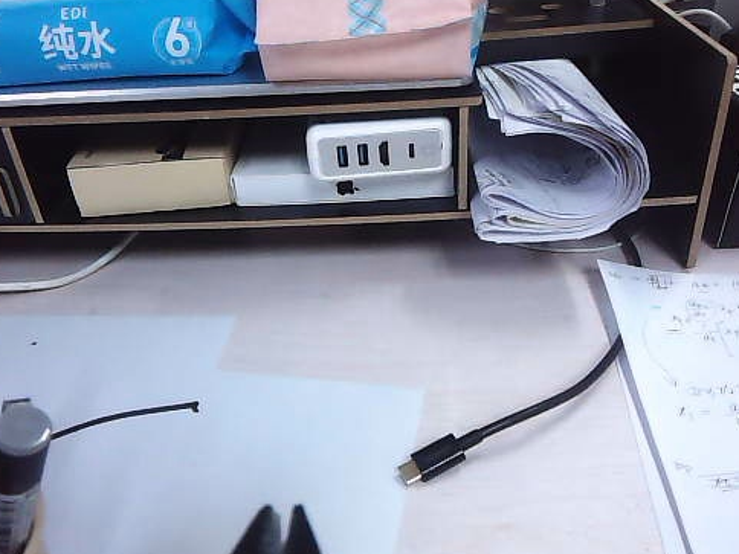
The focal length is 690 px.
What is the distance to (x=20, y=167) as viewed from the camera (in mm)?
376

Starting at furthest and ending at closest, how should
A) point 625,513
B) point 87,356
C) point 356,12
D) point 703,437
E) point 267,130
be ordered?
point 267,130, point 87,356, point 356,12, point 703,437, point 625,513

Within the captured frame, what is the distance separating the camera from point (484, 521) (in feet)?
0.879

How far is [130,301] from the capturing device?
0.405 meters

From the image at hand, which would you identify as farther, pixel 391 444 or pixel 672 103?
pixel 672 103

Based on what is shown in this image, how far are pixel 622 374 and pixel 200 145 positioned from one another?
0.257m

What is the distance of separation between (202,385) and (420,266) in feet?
0.487

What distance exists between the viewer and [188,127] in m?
0.415

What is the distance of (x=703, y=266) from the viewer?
0.399 m

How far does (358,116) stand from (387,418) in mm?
158

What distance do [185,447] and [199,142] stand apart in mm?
180

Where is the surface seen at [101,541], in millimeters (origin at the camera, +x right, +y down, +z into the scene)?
(-102, 101, 269)

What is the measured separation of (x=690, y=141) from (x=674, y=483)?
19.2 cm

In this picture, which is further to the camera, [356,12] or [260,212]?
[260,212]

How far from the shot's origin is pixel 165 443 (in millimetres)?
310

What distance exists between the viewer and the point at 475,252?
1.399 ft

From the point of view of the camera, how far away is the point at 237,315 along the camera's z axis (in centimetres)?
38.7

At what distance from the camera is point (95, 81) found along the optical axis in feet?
1.200

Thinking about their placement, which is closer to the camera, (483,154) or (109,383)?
(109,383)

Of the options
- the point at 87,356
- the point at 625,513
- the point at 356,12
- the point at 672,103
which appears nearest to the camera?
the point at 625,513

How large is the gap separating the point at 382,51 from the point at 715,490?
0.234 metres

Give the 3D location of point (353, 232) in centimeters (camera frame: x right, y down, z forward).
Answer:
(-1.1, -2.9, 45.5)

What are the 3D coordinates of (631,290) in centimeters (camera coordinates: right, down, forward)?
(14.1, 0.7, 38.0)
